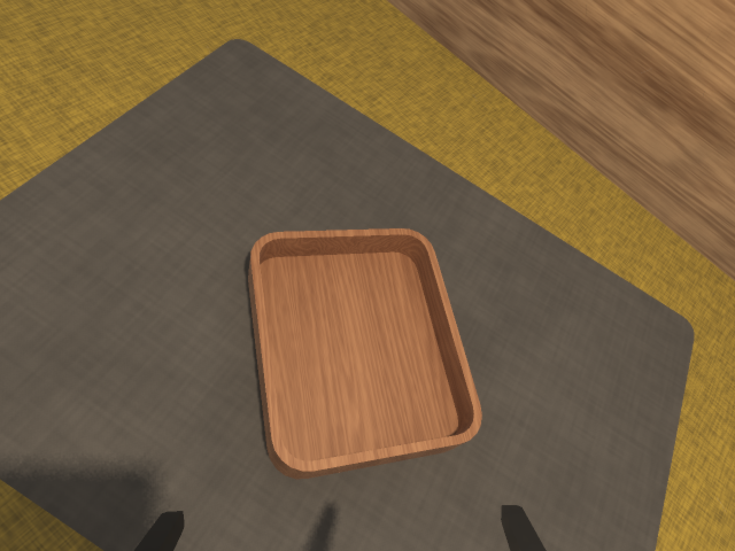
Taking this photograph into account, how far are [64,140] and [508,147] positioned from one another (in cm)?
41.2

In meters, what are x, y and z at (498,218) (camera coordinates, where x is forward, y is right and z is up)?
(0.496, 0.126, 0.055)

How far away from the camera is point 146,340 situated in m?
0.36

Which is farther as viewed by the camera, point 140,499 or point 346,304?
point 346,304

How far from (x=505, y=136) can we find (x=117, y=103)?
1.242 ft

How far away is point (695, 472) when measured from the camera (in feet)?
1.37

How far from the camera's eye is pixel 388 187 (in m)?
0.48

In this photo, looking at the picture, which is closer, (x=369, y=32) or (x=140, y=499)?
(x=140, y=499)

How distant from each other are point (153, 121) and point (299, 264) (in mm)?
181

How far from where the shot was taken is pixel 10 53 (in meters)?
0.45

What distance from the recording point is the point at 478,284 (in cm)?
45.2

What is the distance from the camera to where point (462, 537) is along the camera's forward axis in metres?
0.35

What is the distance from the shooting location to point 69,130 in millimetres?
424

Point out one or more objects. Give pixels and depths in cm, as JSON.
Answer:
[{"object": "tray", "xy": [356, 351], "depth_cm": 38.9}]

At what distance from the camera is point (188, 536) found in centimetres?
30.8

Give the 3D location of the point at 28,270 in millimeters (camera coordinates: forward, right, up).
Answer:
(360, -231, 4)

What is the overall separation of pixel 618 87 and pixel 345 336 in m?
0.51

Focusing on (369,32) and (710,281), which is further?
(369,32)
